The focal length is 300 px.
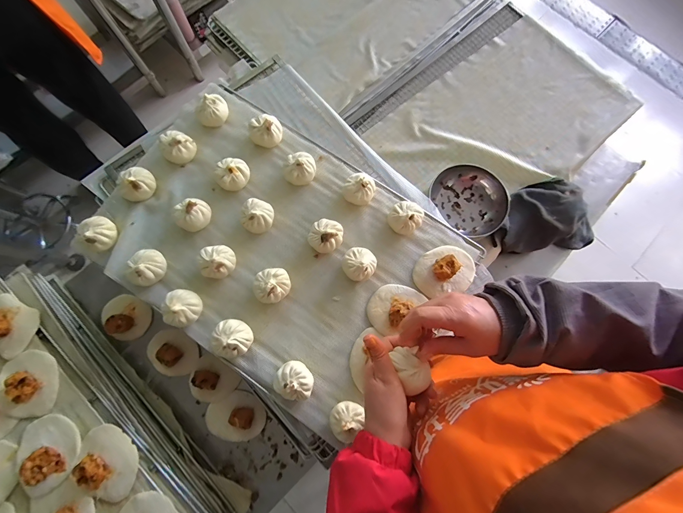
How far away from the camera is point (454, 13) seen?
2.416 feet

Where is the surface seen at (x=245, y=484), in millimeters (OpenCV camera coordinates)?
(-177, 418, 550)

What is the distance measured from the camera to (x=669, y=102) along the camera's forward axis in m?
1.656

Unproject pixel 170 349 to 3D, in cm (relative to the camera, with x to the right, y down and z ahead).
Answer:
(-32.8, 17.7, 57.4)

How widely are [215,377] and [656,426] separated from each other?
59.5 centimetres

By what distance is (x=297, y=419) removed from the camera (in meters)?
0.457

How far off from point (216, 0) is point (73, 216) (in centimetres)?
128.7

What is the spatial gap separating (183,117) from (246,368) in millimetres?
467

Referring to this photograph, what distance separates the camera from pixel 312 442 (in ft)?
1.493

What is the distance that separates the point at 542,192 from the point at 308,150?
0.470 meters

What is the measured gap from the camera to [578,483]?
0.176 m

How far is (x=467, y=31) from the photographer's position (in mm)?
724

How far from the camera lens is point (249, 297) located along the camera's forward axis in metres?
0.490

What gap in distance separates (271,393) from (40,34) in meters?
1.175

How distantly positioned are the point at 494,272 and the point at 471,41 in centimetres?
55.4

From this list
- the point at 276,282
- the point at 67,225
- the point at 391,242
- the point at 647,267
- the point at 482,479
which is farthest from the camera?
the point at 647,267

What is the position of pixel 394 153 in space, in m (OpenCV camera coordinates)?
(0.113, -0.219, 0.640)

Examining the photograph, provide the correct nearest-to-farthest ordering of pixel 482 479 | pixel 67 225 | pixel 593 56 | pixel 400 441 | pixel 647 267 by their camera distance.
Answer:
1. pixel 482 479
2. pixel 400 441
3. pixel 67 225
4. pixel 647 267
5. pixel 593 56

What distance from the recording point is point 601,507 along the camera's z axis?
0.161 meters

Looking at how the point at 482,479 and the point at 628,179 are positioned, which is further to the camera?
the point at 628,179

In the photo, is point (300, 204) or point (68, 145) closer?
point (300, 204)

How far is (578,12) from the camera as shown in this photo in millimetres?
1834

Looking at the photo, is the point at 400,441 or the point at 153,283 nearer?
the point at 400,441
